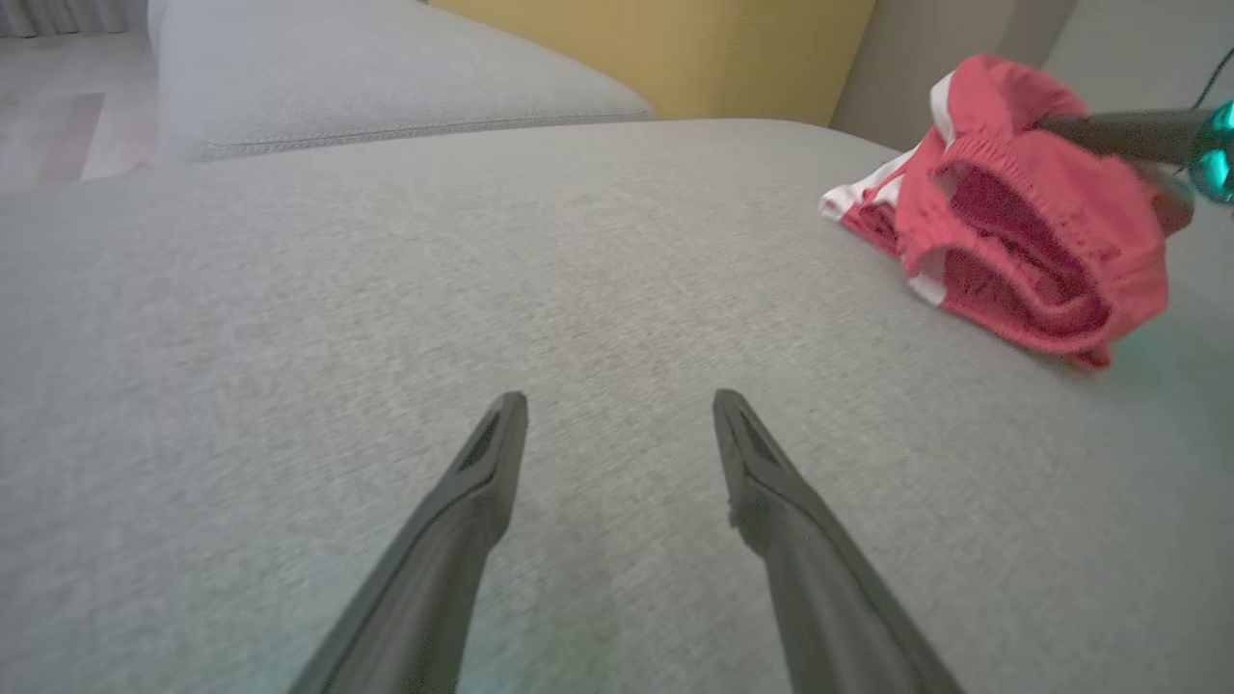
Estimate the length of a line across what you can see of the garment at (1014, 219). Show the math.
Physical size: about 12.4 cm
Edge pixels: (927, 134), (1129, 332)
Size in pixels = sqrt((1129 - 927)^2 + (332 - 134)^2) = 283 px
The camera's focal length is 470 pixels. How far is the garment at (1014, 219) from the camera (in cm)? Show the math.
Depth = focal length * physical size / size in pixels = 470 * 12.4 / 283 = 20.6 cm
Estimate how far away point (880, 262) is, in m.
0.247
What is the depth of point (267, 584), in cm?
9.3
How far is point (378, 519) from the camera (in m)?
0.107
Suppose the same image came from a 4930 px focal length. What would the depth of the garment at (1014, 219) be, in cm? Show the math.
Depth = focal length * physical size / size in pixels = 4930 * 12.4 / 283 = 216.0 cm
